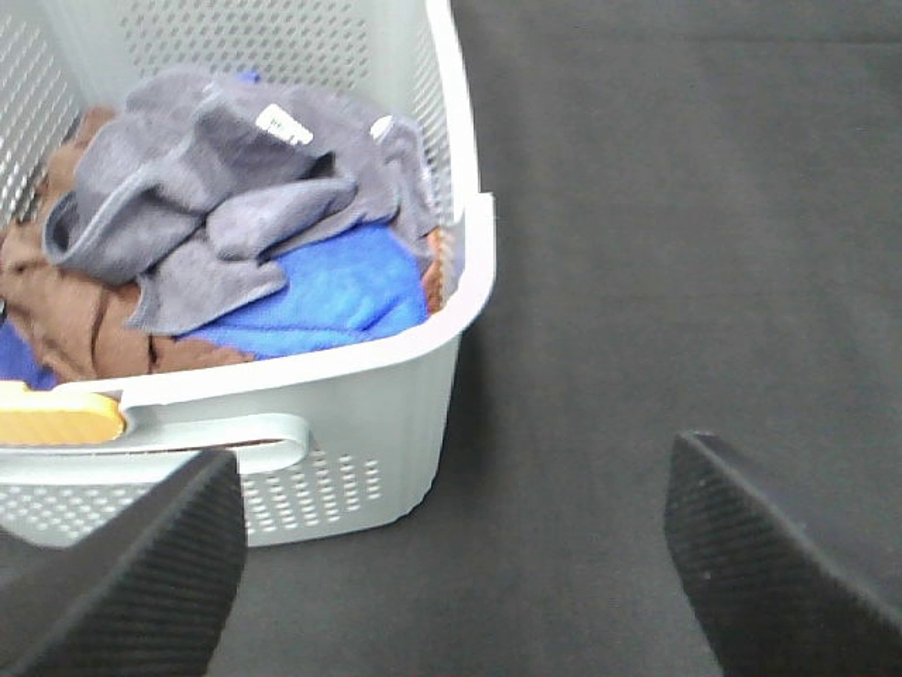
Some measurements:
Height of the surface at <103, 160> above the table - 10.2 centimetres
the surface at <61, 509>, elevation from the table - 6.9 centimetres
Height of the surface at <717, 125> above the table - 0.0 centimetres
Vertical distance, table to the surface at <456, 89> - 15.3 centimetres
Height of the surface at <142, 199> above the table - 10.1 centimetres
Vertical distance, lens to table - 37.1 centimetres
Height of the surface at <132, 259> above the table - 7.7 centimetres
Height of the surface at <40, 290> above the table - 7.3 centimetres
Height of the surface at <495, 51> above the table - 0.0 centimetres
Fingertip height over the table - 25.6 centimetres
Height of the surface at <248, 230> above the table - 8.6 centimetres
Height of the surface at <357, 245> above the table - 6.0 centimetres
